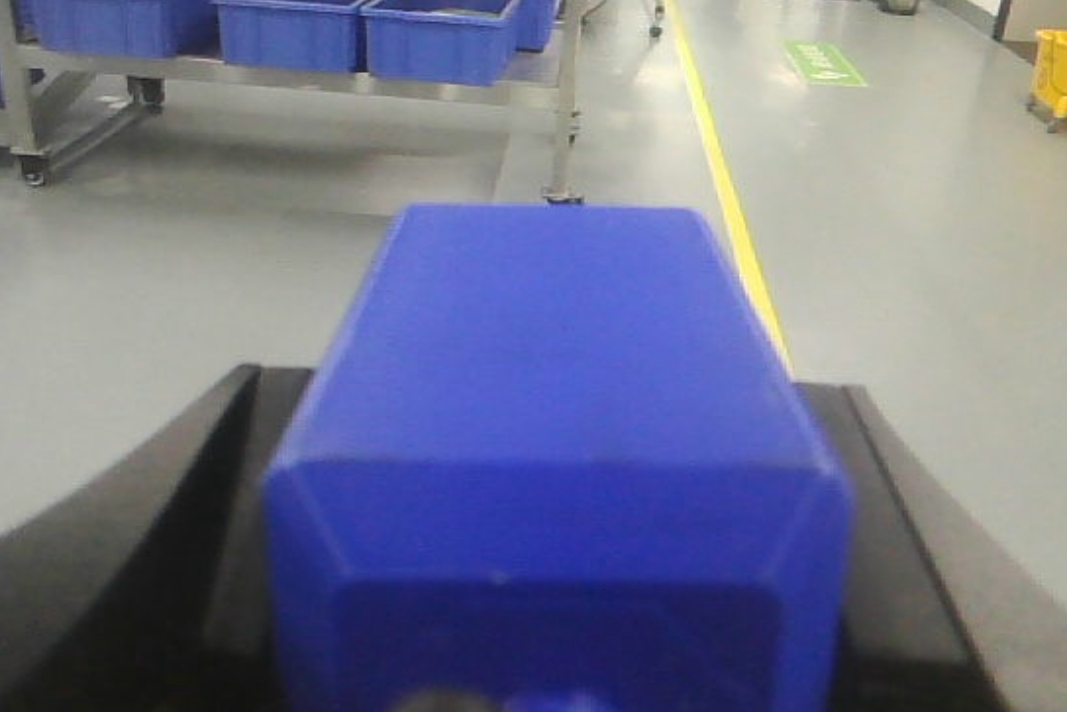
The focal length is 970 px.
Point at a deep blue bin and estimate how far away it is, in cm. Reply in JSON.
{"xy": [554, 479], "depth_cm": 7.1}
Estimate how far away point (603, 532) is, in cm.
6.9
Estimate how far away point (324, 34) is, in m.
2.296
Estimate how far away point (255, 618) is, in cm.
8.1
